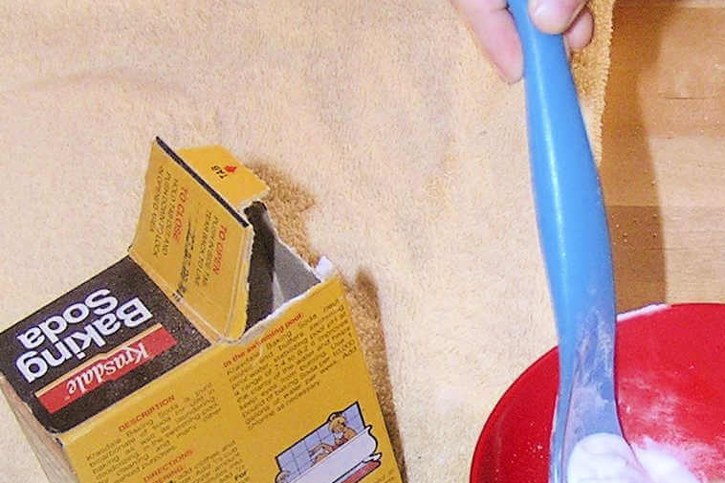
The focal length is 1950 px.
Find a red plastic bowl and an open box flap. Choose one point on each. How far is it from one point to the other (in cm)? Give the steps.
Red plastic bowl: pixel (724, 429), depth ≈ 64.3 cm
Open box flap: pixel (200, 233), depth ≈ 61.2 cm
Offset across the image ≈ 17.8 cm
Depth offset = 64.3 - 61.2 = 3.1 cm
Straight-line distance = √(offset across the image² + depth offset²) = √(17.8² + 3.1²) = 18.1 cm
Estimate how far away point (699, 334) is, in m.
0.631
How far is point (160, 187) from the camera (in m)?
0.627
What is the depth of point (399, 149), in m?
0.849
